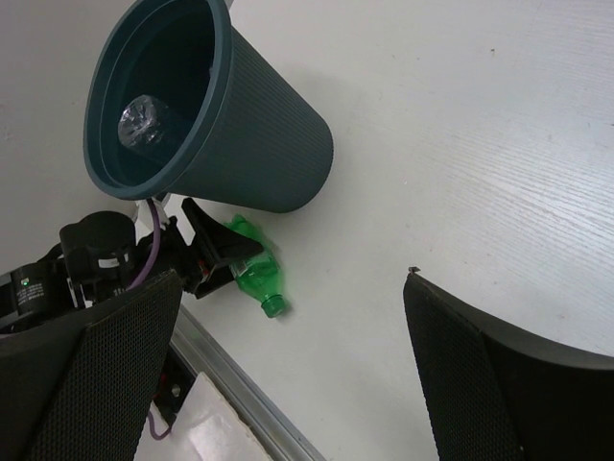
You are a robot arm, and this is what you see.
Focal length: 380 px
please estimate depth for the green bottle at (254, 276) About 0.514 m
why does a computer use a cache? A cache keeps recently or often used data in faster storage so it can be fetched more quickly.
Is pixel (264, 424) or pixel (201, 167) the nearer one? Pixel (201, 167)
Which lies at a shorter distance from the camera: pixel (514, 406) or the bin at (259, 134)? Pixel (514, 406)
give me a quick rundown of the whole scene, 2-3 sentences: A dark teal bin with a clear plastic item inside stands on a pale surface, with a green bottle lying beside it. A black robot gripper reaches in from the left next to the bottle, with a purple cable running by it. Two dark gripper fingers show at the bottom of the view, and a metal rail runs along the lower left.
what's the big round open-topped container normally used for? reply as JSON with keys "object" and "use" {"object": "bin", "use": "holding trash or recycling"}
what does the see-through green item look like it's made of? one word Plastic
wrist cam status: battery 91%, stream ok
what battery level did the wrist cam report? 91%
I'd like the distance from the camera to pixel (68, 447). About 0.083 m
